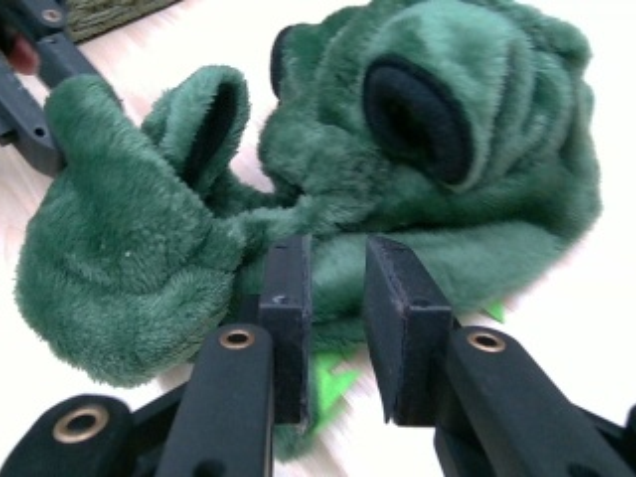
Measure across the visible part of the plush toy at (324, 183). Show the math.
Physical span ≈ 20.6 cm
Edges: (20, 262), (588, 115)
Span in pixels = √((588 − 20)² + (262 − 115)²) = 587 px
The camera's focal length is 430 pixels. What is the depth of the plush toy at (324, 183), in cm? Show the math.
Distance from the camera = focal length × physical span ÷ span in pixels = 430 × 20.6 ÷ 587 = 15.1 cm
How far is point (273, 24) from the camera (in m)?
0.303
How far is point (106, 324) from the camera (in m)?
0.134
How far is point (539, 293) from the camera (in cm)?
17.0
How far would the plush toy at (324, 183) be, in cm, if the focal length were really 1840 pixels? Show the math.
Distance from the camera = focal length × physical span ÷ span in pixels = 1840 × 20.6 ÷ 587 = 64.6 cm
